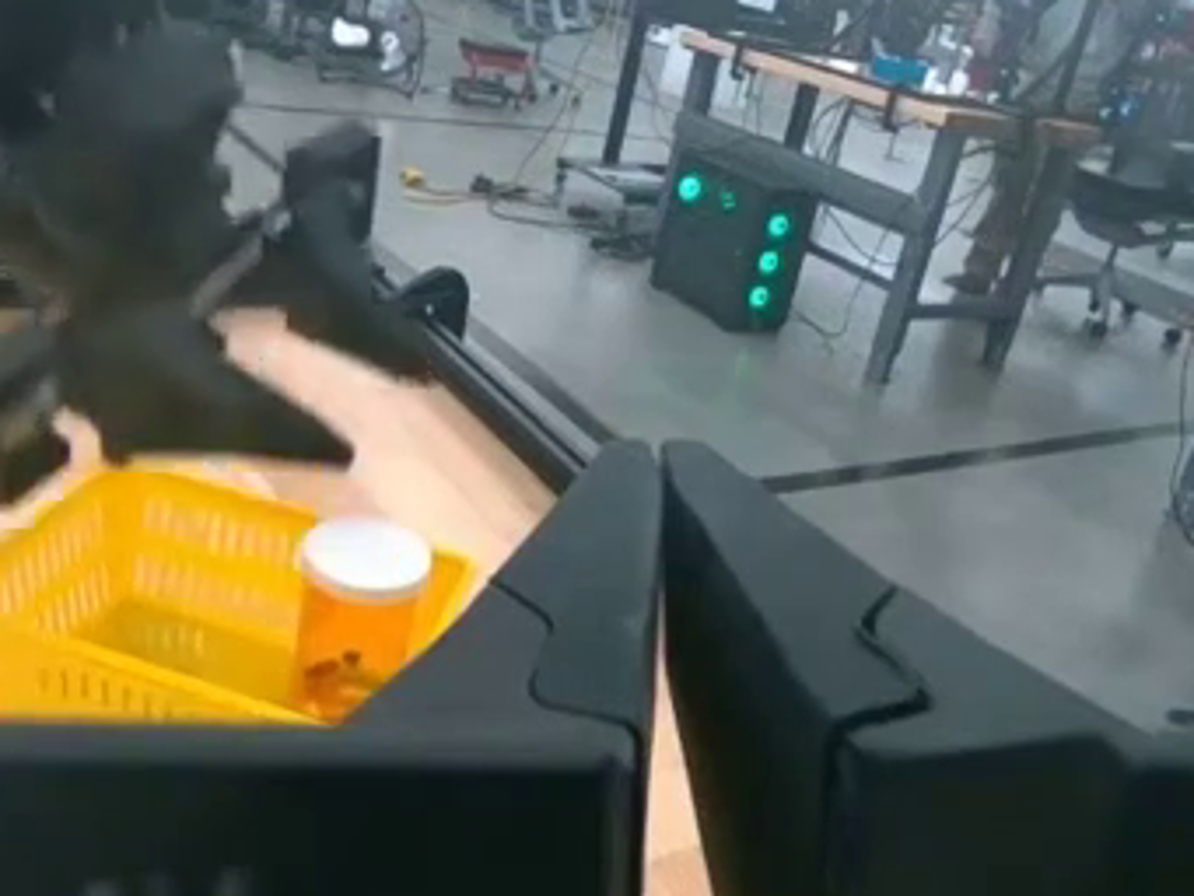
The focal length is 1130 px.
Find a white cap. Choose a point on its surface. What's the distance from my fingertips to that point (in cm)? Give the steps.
Where the fingertips would meet: at (643, 507), depth ≈ 10.9 cm
White cap: at (365, 558), depth ≈ 39.5 cm
Ahead = object depth - fingertip depth = 39.5 - 10.9 = 28.6 cm
Right of the fingertips ≈ -6.9 cm
Down from the fingertips ≈ 6.7 cm
Total distance = √(ahead² + right² + down²) = √(28.6² + (-6.9)² + 6.7²) = 30.2 cm
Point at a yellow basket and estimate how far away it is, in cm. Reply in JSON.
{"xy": [124, 614], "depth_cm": 44.0}
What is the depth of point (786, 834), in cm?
6.6
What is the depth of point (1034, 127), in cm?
335.9
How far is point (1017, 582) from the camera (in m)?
2.519
